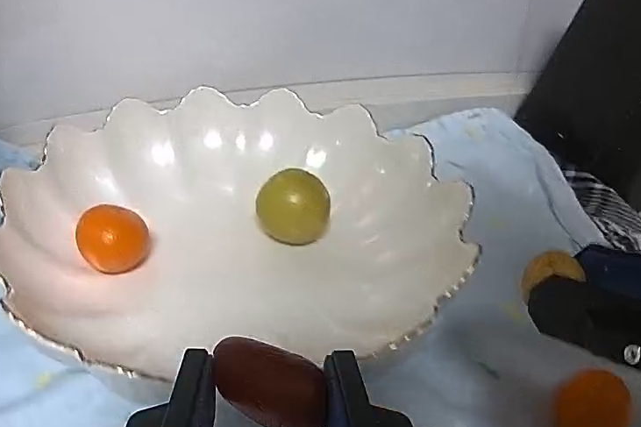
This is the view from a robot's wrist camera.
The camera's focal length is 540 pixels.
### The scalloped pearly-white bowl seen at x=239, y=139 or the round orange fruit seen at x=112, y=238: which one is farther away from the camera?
The scalloped pearly-white bowl

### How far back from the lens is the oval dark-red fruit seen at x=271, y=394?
About 11.5 cm

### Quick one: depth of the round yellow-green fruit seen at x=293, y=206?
About 33.4 cm

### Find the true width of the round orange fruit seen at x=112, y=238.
About 4.8 cm

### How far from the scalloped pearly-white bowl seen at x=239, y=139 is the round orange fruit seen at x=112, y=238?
About 14.3 cm

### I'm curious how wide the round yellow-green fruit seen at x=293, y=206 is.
About 4.8 cm

